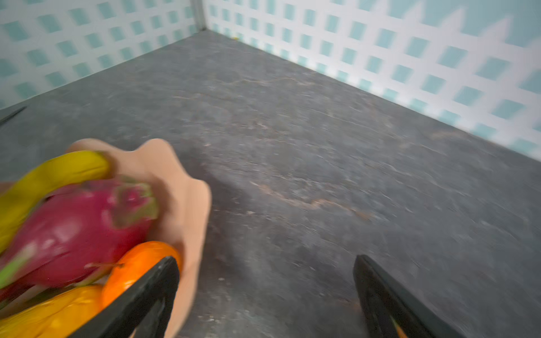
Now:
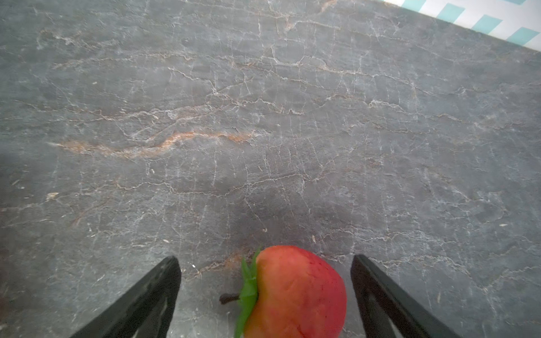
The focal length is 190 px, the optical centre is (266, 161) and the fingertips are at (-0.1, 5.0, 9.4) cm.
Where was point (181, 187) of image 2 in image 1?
[324, 236]
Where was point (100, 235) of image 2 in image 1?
[273, 247]
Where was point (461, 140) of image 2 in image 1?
out of view
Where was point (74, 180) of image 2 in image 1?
[262, 208]
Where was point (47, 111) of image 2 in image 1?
[252, 163]
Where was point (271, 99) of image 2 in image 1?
[388, 194]
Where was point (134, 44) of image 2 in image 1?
[298, 136]
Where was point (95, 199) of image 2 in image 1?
[272, 224]
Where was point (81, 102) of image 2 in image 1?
[268, 163]
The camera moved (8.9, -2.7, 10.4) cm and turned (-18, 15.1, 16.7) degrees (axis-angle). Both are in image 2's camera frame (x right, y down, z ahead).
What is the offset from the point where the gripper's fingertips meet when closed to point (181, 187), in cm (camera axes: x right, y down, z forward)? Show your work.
Same point in image 1: (324, 236)
Lens distortion: small
Corrected for the turn = (324, 236) rotated by (18, -15.1, -16.7) degrees = (279, 161)
Shift in x = 279 - 181 = 98 px
Pixels from centre = 279 - 266 = 13 px
Depth = (focal length * move right - pixels from centre * move ahead) / shift = (190 * 8.9 - 13 * 10.4) / 98 = (1691 - 135.2) / 98 = 1555.8 / 98 = 15.9 cm
Right of the camera = (x - centre x) * depth / focal length = (181 - 266) * 15.9 / 190 = -7.1 cm
Down from the camera = (y - centre y) * depth / focal length = (187 - 161) * 15.9 / 190 = 2.2 cm
Offset = (right, down, depth) - fingertips = (-7.1, 2.2, 15.9) - (-0.1, 5.0, 9.4) = (-7.0, -2.8, 6.5) cm
Between the fingers? no
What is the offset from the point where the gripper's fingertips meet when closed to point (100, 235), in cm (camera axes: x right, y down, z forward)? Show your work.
Same point in image 1: (273, 247)
Lens distortion: small
Corrected for the turn = (273, 247) rotated by (18, -15.1, -16.7) degrees = (239, 185)
Shift in x = 239 - 100 = 139 px
Pixels from centre = 239 - 266 = -27 px
Depth = (focal length * move right - pixels from centre * move ahead) / shift = (190 * 8.9 - (-27) * 10.4) / 139 = (1691 - (-280.8)) / 139 = 1971.8 / 139 = 14.2 cm
Right of the camera ~ -12.5 cm
Down from the camera ~ 5.2 cm
Offset = (right, down, depth) - fingertips = (-12.5, 5.2, 14.2) - (-0.1, 5.0, 9.4) = (-12.4, 0.2, 4.8) cm
Between the fingers? no
